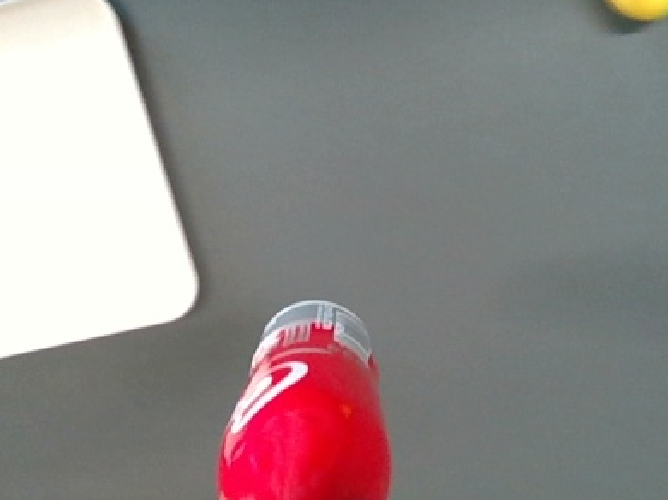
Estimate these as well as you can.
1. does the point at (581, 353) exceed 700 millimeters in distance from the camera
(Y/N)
N
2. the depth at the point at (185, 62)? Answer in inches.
around 19.7 inches
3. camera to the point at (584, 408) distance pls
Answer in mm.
around 539 millimeters
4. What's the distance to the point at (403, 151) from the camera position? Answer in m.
around 0.506 meters
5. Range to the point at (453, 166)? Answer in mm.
around 506 millimeters
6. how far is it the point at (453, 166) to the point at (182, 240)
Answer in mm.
around 218 millimeters
